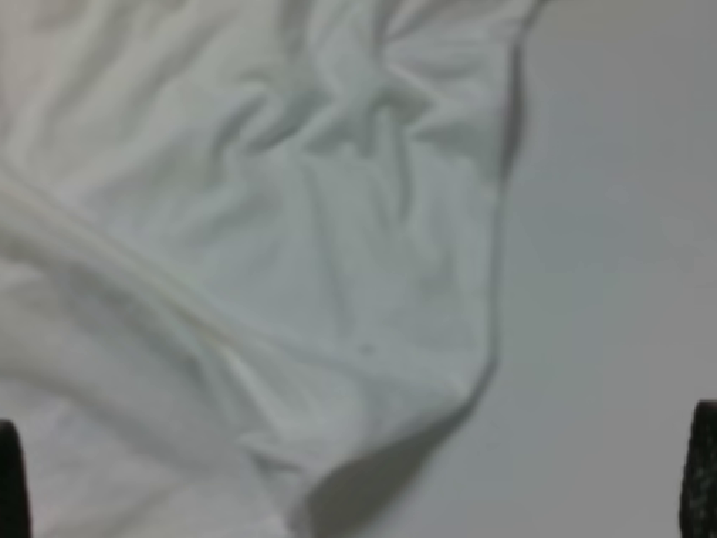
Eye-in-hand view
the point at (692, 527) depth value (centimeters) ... 12.1
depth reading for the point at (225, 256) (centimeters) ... 37.0
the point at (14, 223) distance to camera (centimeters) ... 34.1
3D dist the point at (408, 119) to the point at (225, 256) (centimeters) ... 10.6
